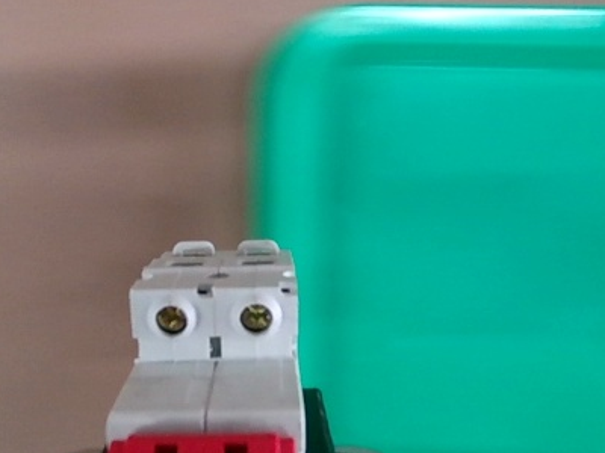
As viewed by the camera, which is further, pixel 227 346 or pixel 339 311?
pixel 339 311

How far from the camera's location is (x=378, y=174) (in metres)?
0.260

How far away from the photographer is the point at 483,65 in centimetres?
24.4

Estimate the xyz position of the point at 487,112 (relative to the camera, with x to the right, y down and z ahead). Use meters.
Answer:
(0.078, -0.049, 0.252)

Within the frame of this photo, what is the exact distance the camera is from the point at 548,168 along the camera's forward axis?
10.21 inches

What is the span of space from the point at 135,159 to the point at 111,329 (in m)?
0.088

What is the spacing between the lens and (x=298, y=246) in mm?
258

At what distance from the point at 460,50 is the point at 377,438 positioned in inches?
7.60

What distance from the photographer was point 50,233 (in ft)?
0.883

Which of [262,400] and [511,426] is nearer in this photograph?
[262,400]

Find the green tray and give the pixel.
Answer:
[504, 251]

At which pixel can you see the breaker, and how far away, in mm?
(209, 370), 121 mm

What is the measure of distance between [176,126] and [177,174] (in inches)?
0.86

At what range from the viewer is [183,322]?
12.4 cm

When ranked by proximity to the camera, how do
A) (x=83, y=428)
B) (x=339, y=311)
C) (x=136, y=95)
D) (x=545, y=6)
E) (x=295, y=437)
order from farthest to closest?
1. (x=83, y=428)
2. (x=339, y=311)
3. (x=136, y=95)
4. (x=545, y=6)
5. (x=295, y=437)

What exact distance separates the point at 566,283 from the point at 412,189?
0.279 ft

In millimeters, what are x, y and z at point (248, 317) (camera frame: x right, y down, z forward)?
(-12, 19, 125)

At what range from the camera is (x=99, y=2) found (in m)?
0.237

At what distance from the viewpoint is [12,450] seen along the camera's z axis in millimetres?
309
